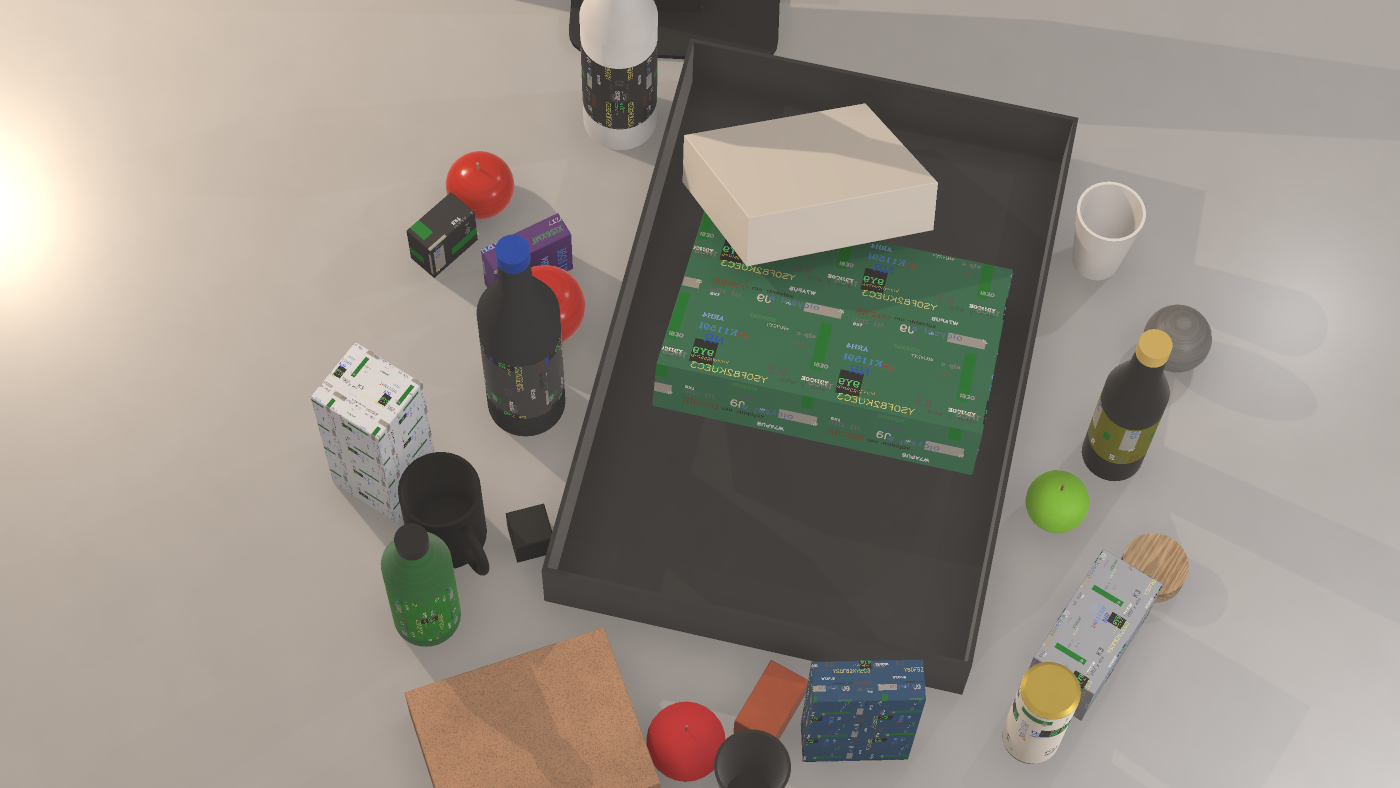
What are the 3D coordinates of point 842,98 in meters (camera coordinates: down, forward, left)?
(-0.303, 2.600, -0.146)

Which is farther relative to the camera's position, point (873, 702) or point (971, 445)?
point (971, 445)

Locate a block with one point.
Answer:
[772, 701]

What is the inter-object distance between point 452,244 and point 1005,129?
0.57 meters

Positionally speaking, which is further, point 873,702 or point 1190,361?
point 1190,361

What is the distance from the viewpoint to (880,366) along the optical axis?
7.803 ft

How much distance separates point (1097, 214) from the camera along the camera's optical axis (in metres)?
2.52

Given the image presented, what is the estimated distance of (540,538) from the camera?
236.8 centimetres

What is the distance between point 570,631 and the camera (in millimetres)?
2368

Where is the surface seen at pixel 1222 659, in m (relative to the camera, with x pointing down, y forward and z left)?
(0.248, 2.369, -0.489)

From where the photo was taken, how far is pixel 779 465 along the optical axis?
2444mm

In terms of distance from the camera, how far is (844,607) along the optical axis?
7.811 ft

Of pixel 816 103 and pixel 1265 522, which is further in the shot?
pixel 816 103

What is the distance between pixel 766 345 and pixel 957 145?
1.208 ft

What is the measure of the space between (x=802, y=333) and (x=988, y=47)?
1.500ft

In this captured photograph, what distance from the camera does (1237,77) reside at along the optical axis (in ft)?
8.71

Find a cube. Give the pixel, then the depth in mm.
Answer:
[529,532], 2371 mm

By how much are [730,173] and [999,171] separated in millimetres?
314

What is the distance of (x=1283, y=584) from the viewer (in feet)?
7.89
